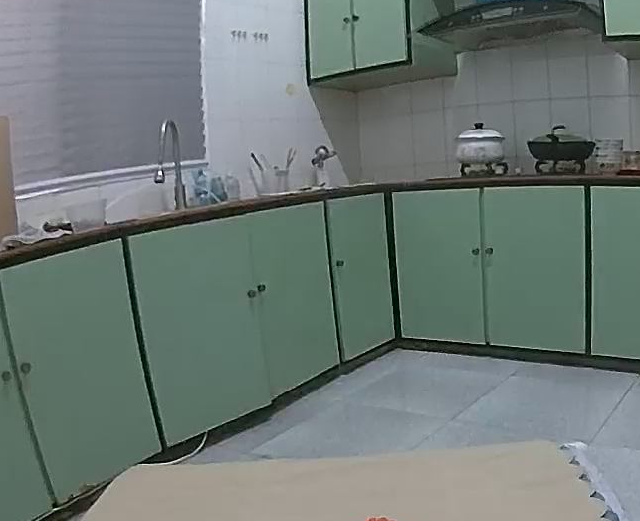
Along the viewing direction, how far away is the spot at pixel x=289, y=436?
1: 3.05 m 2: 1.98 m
2

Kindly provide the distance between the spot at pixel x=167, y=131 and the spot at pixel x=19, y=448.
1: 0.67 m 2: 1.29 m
2

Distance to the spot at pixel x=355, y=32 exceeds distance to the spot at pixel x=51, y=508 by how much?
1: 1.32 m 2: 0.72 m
1

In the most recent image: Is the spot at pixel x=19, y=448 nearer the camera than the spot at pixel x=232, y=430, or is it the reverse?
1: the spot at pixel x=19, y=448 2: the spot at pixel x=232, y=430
1

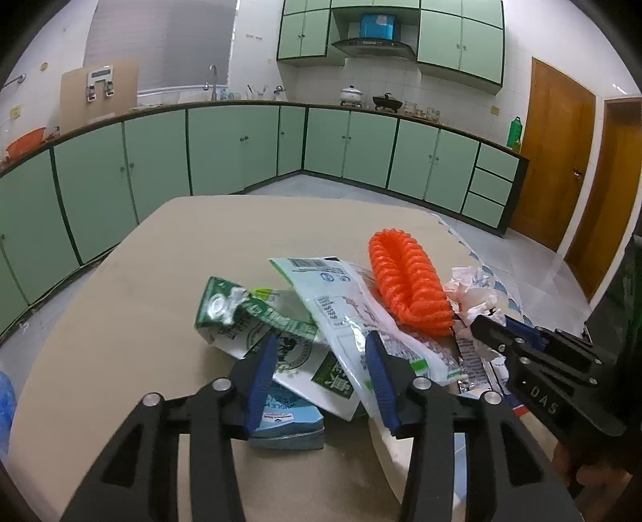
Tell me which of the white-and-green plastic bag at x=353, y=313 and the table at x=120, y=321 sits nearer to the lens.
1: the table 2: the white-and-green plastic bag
2

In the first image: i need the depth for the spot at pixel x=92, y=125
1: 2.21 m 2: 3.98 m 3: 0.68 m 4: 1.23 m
1

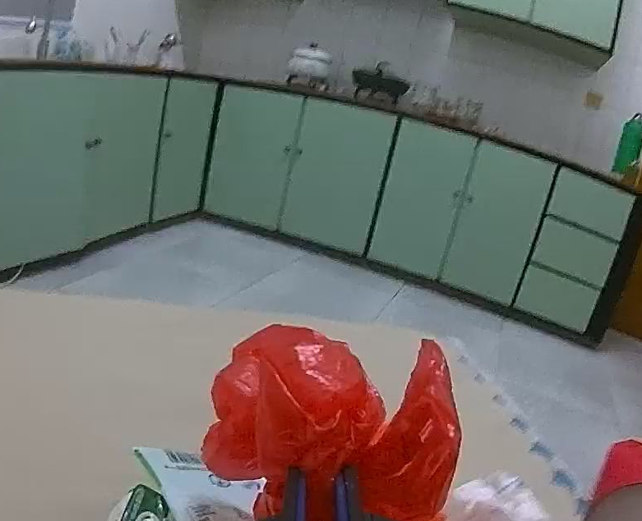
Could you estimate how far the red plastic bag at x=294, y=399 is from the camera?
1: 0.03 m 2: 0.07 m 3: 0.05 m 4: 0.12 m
4

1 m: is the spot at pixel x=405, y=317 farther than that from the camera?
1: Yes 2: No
1

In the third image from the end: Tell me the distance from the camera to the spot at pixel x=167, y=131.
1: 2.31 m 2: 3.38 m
1

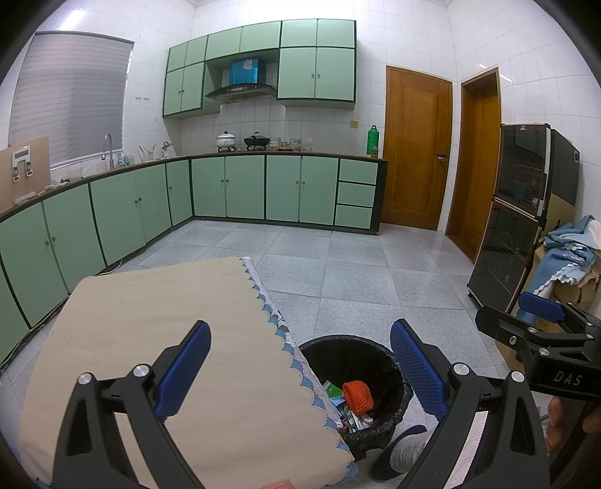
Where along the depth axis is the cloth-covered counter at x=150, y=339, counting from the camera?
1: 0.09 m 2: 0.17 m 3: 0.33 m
3

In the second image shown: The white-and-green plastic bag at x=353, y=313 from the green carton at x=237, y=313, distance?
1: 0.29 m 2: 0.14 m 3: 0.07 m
3

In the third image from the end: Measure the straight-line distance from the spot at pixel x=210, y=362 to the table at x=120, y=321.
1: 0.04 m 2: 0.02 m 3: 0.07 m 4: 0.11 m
4

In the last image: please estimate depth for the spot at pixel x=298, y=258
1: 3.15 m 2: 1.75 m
2

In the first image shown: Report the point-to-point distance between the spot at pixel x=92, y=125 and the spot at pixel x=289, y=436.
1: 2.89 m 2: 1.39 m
2

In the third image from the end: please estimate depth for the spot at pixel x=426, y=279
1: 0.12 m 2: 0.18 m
2

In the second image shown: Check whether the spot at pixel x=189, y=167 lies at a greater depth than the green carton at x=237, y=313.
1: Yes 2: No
1

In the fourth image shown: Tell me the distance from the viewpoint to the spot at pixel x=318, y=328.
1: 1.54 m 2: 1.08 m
2

